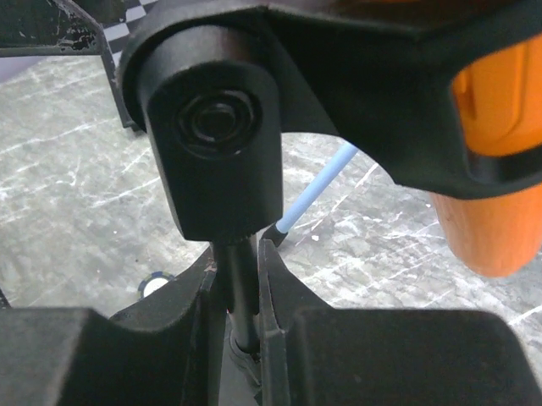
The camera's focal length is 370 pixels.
Operator: Would you say the point at [519, 330] is behind the point at [185, 349], depth-wise, from the camera's view?
Robot: Yes
Operator: Of the point at [294, 141] and the point at [442, 303], which lies nearer to the camera? Reply in plain English.
Robot: the point at [442, 303]
Operator: Now determine: the point at [309, 214] or the point at [25, 122], which is farther from the camera? Reply in plain English.
Robot: The point at [25, 122], by depth.
